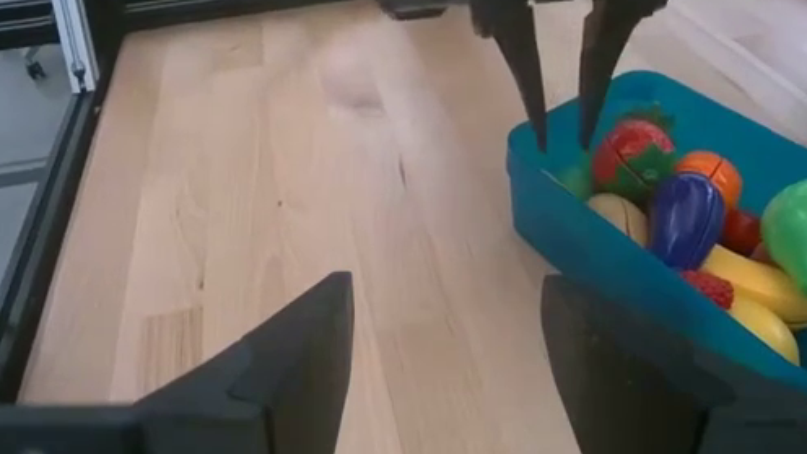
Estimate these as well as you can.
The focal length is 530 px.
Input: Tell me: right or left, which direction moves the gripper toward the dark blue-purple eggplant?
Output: Right.
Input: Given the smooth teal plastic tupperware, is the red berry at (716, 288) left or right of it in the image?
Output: Right.
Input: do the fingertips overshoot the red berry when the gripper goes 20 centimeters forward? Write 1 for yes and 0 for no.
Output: 1
